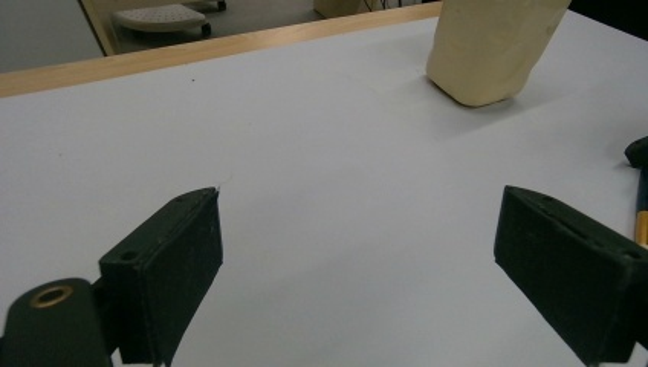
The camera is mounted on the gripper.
Of point (593, 146) and point (485, 317), which is a longer way from the camera?
Point (593, 146)
Of point (12, 129) and point (341, 231), which is a longer way from the camera?
Point (12, 129)
Of point (233, 257) and point (225, 184), which is a longer way from the camera?
Point (225, 184)
how far away is point (505, 14) from the camera in this shot
258 mm
How far is point (505, 14) to point (233, 257)?
272 mm
